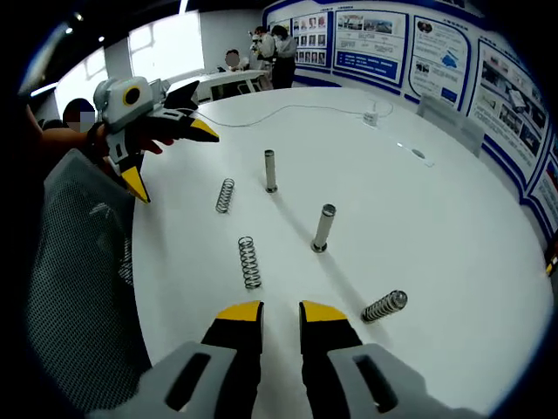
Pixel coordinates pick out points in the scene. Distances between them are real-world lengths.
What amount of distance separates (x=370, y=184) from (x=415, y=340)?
0.737 ft

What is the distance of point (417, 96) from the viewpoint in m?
1.313

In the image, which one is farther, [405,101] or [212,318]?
[405,101]

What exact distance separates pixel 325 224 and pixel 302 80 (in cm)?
376.1

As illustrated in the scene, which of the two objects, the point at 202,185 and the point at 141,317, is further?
the point at 202,185

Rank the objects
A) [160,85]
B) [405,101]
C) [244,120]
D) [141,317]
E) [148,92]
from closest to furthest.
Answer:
[141,317]
[148,92]
[244,120]
[405,101]
[160,85]

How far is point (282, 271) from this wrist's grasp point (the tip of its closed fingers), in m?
0.048

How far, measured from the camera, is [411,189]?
25.5 centimetres

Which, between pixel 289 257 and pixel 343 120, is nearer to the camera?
pixel 289 257

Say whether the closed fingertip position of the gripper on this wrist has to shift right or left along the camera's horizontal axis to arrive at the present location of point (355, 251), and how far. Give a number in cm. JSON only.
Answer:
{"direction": "right", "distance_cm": 7.4}

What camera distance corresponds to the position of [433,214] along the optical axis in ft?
0.720

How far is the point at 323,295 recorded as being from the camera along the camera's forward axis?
155 mm

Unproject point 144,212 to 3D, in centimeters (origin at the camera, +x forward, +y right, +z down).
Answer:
(22.2, -21.0, -0.5)

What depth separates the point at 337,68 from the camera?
6.669 feet

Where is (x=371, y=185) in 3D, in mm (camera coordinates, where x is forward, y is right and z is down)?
(257, 137, -47)

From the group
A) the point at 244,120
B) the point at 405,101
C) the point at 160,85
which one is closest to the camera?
the point at 244,120

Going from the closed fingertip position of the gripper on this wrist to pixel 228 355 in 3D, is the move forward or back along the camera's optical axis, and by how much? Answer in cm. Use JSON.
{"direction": "back", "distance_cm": 7.6}

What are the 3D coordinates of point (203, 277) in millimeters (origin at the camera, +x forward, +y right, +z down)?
(165, -79, 61)

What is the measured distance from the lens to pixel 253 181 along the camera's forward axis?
260mm

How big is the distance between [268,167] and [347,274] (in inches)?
5.87

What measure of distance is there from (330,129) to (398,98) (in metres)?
2.118

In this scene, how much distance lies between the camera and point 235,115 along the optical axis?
1.514 feet

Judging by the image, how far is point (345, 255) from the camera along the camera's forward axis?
0.182 m

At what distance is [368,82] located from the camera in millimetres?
1777

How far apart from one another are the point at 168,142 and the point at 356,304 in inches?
12.91

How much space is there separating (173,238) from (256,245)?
106mm

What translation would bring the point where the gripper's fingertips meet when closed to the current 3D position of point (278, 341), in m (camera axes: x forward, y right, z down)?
(0.002, -0.007, 0.043)
